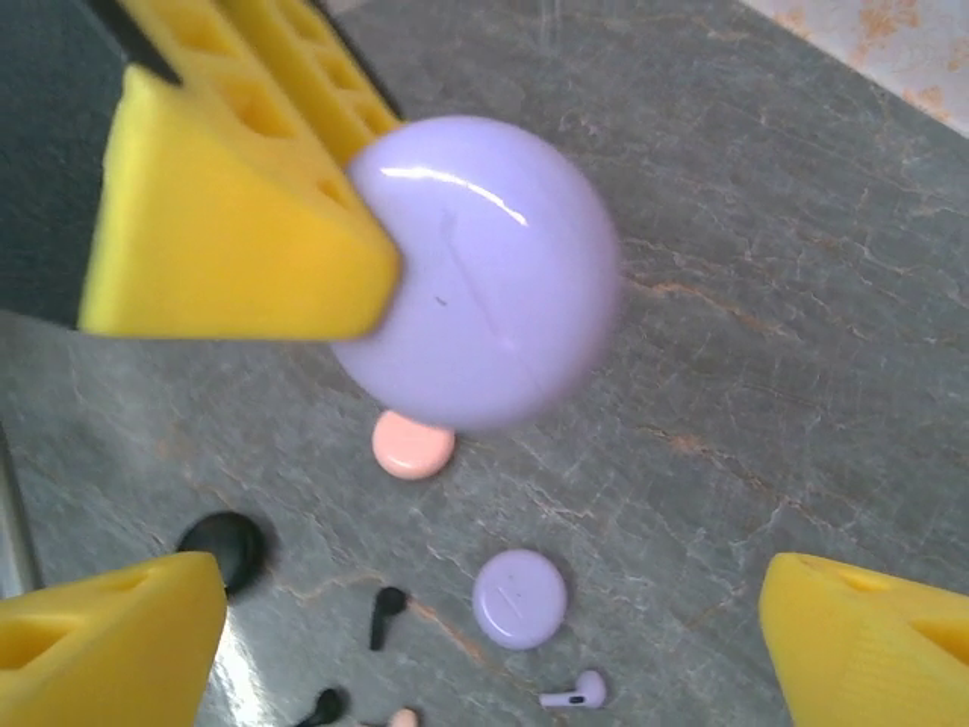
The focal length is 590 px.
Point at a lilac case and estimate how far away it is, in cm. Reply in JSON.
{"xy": [520, 597], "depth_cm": 30.3}
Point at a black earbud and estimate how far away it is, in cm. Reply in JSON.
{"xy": [385, 615], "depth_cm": 32.0}
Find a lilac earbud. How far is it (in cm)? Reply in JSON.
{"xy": [576, 694], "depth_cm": 28.7}
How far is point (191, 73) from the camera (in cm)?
7.1
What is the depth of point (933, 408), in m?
0.35
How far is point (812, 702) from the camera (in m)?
0.08
